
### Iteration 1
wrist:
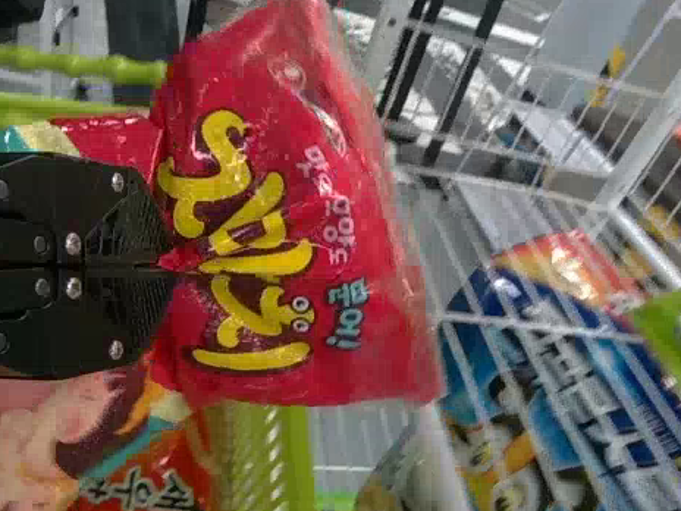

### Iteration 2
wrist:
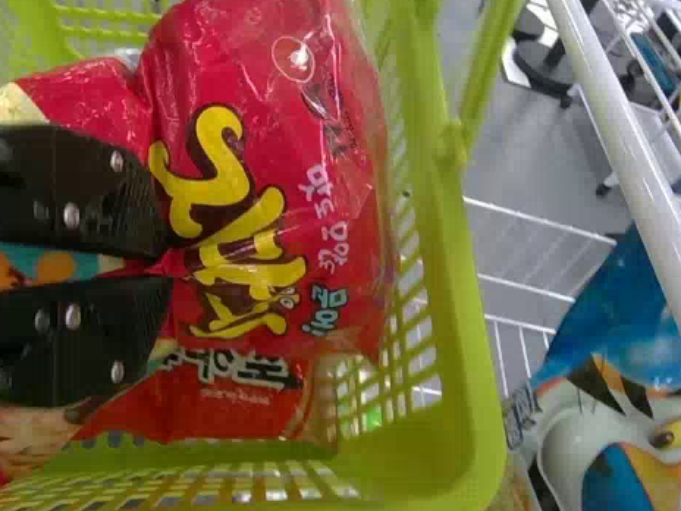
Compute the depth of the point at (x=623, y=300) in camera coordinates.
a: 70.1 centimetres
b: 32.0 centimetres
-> b
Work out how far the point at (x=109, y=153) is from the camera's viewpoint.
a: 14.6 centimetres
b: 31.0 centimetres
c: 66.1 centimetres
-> a
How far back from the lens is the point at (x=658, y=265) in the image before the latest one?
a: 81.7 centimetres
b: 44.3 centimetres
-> b
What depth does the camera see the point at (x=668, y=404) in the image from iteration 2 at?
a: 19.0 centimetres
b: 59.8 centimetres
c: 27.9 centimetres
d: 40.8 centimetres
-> c
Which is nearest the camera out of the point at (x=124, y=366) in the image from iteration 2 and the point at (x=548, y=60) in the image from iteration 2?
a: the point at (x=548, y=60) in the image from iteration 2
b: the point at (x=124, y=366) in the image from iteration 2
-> b
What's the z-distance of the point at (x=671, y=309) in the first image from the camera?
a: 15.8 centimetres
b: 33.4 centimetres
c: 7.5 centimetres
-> b
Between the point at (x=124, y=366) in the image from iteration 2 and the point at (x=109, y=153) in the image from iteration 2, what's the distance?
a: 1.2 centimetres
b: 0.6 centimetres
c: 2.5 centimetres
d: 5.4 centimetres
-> d
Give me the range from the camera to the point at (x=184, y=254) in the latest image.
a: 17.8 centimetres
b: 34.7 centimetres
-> a
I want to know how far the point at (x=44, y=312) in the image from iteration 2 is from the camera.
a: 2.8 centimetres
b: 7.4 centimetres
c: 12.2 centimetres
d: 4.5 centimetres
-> c
